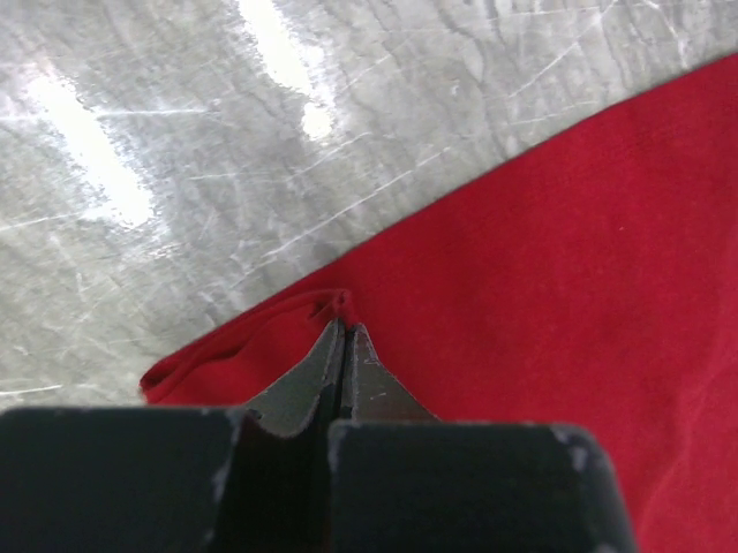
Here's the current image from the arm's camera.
Taking depth into account, what's the distance between the surface at (269, 240) and the surface at (694, 425) (cm)?
Answer: approx 27.8 cm
What's the as-the-crow-flies distance from the surface at (141, 517) to the surface at (637, 249) (cm)?
Answer: It comes to 24.6 cm.
Give the range difference of the surface at (637, 249) relative to the surface at (277, 230). (in cm)
Answer: 3.7 cm farther.
What's the distance to the surface at (269, 240) from the camera position (cm)?
Answer: 18.6 cm from the camera.
At what distance from the camera does the surface at (141, 517) appear (cm)?
Answer: Roughly 2.9 cm.
Where along the depth axis is the surface at (694, 425), counting from the camera (cm)?
Answer: 27.4 cm from the camera.
